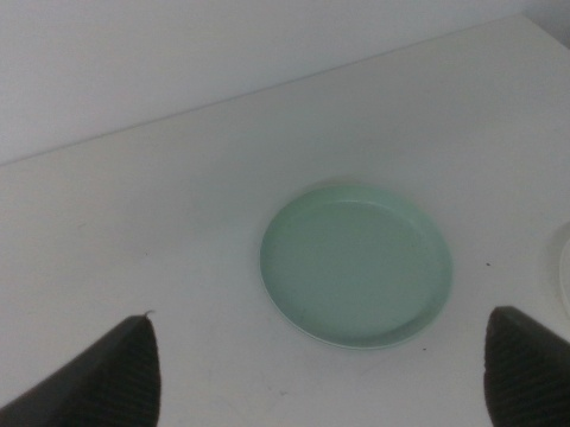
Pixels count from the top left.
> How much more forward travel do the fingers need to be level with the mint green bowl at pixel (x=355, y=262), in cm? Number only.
37.7
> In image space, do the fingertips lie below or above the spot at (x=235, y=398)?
above
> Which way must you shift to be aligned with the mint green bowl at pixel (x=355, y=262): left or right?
right
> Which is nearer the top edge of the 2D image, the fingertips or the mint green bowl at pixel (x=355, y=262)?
the mint green bowl at pixel (x=355, y=262)
